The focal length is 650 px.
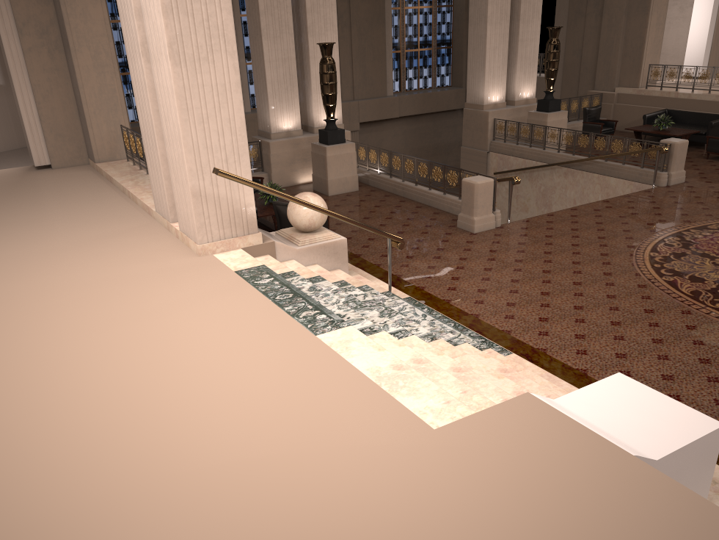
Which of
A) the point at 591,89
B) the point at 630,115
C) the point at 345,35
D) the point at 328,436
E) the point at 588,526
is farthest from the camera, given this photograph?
the point at 345,35

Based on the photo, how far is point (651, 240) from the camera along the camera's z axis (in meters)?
9.89

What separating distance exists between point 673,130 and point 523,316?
10753 millimetres

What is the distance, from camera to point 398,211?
11.9 meters

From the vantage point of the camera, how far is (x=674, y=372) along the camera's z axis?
6.22m

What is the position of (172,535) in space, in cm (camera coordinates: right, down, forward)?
(-93, 131, 308)

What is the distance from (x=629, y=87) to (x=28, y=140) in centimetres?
1529

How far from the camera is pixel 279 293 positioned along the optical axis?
5971 millimetres

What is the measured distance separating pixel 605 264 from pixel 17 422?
7533 millimetres

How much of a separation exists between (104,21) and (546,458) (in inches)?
418

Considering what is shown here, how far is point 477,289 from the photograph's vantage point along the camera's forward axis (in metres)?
8.38

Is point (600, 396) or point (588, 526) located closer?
point (588, 526)

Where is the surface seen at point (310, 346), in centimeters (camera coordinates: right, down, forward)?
(-38, 59, 494)

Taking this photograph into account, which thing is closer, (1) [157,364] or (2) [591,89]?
(1) [157,364]

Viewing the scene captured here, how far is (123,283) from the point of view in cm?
640

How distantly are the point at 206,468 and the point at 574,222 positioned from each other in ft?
28.8

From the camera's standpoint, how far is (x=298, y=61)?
14476mm

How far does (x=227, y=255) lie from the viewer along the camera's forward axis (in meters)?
7.06

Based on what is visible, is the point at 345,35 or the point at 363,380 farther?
the point at 345,35

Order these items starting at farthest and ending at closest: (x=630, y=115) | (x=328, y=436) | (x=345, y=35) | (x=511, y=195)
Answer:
(x=345, y=35), (x=630, y=115), (x=511, y=195), (x=328, y=436)

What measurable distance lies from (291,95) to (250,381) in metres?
10.5

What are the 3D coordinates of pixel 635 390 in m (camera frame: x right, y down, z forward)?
(1.92, 0.84, 4.44)

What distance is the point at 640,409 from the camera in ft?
13.8
